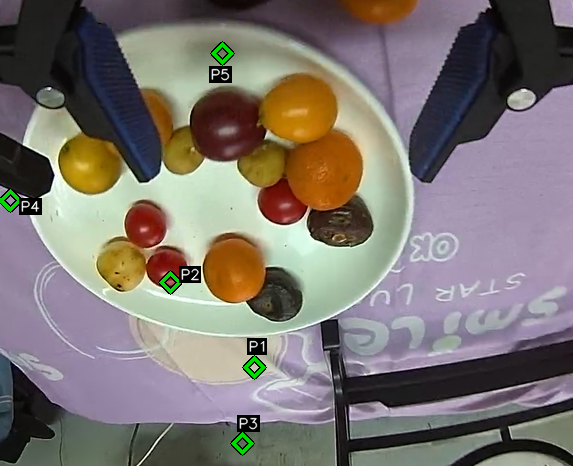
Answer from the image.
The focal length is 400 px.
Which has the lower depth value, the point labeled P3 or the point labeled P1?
point labeled P1
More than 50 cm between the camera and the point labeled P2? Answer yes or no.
no
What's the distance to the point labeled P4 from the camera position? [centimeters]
25.3
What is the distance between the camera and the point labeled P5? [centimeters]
18.9
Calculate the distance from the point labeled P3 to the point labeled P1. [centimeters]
69.9
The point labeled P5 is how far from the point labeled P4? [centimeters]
20.2
